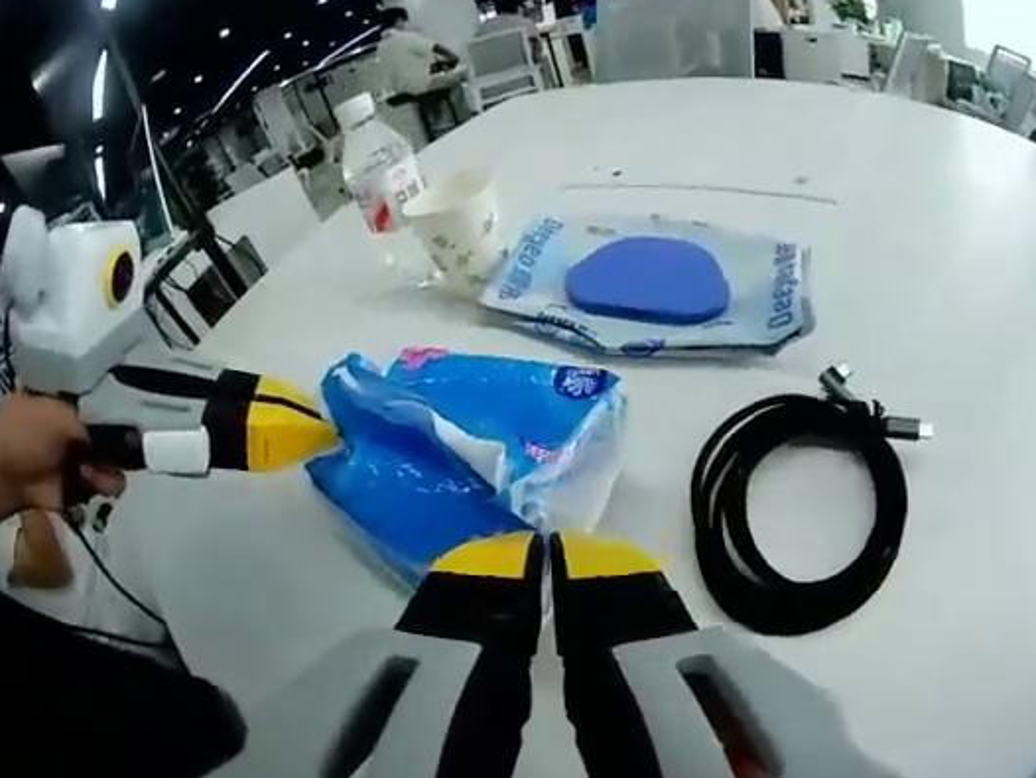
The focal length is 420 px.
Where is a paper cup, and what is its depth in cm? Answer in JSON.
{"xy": [452, 215], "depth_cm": 27.7}
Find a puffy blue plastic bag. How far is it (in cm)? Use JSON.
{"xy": [459, 448], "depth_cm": 14.2}
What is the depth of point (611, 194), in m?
0.406
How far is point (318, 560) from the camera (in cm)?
19.9
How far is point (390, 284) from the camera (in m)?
0.399
